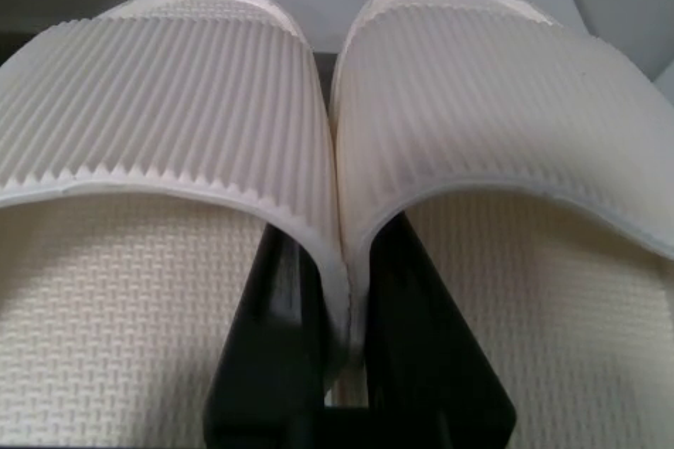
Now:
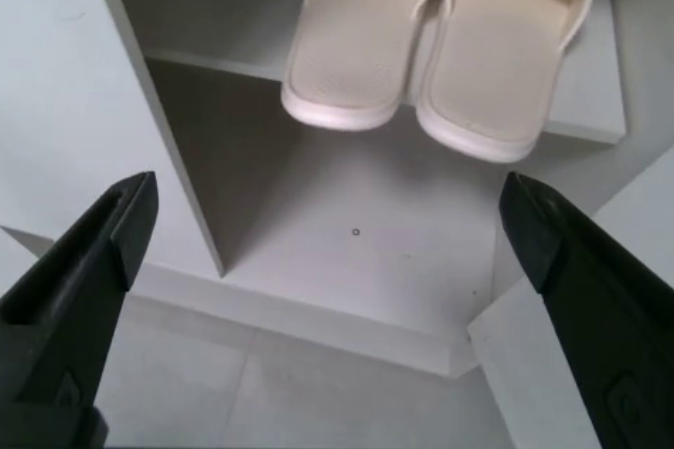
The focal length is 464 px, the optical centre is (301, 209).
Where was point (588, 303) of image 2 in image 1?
on the gripper
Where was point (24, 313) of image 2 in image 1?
on the gripper
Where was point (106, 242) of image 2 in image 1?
on the gripper
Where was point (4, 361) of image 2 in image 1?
on the gripper
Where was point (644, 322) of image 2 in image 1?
on the gripper
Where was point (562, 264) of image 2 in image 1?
on the gripper
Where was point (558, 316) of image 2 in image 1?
on the gripper
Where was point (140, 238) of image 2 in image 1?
on the gripper
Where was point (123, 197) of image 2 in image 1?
on the gripper
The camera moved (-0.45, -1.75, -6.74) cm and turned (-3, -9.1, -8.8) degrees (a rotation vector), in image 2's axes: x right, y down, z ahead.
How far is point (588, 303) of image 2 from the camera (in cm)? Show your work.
Same point in image 1: it moves with the camera, so can't triangulate
Depth by eye ≈ 8.8 cm
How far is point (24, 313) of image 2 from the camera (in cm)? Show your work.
Same point in image 1: it moves with the camera, so can't triangulate
Depth by eye ≈ 7.7 cm
